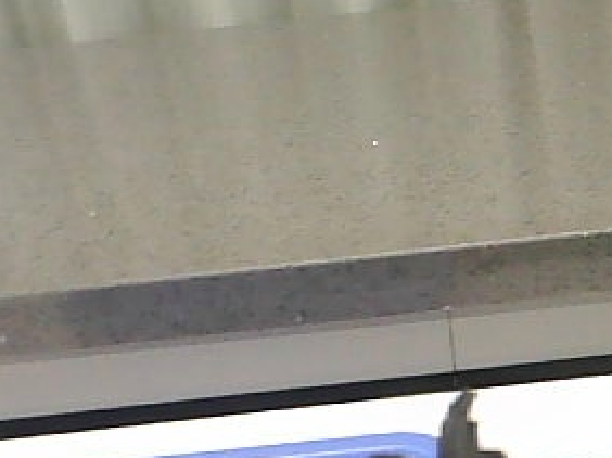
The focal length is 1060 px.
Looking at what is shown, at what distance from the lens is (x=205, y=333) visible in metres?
0.618

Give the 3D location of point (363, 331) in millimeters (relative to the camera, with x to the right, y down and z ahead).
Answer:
(33, 59, 618)

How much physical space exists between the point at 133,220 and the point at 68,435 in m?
0.140

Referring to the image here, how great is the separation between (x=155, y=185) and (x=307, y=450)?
27.8cm

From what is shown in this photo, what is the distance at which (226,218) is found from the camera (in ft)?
2.224

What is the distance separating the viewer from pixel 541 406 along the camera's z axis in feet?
1.947

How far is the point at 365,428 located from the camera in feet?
1.968

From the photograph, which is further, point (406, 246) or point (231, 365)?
point (231, 365)

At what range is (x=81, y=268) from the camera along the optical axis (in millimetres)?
634

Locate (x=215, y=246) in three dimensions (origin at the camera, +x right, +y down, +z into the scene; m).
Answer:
(-0.052, 0.010, 0.636)

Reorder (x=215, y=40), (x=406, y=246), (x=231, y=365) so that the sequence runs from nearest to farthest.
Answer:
(x=406, y=246)
(x=231, y=365)
(x=215, y=40)

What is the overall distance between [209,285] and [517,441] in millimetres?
192

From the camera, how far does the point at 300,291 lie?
0.601 meters

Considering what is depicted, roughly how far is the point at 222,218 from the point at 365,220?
0.312 feet

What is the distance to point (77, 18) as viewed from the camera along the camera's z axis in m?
1.220

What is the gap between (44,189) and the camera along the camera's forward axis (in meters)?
0.776

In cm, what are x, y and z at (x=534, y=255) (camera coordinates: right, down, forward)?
(12.7, 1.4, 58.3)

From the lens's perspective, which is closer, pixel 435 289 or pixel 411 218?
pixel 435 289

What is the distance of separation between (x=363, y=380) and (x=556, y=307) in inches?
4.89

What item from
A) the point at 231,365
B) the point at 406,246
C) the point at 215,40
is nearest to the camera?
the point at 406,246

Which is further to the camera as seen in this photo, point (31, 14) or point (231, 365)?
point (31, 14)

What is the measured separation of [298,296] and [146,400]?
121 millimetres

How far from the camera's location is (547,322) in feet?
1.999
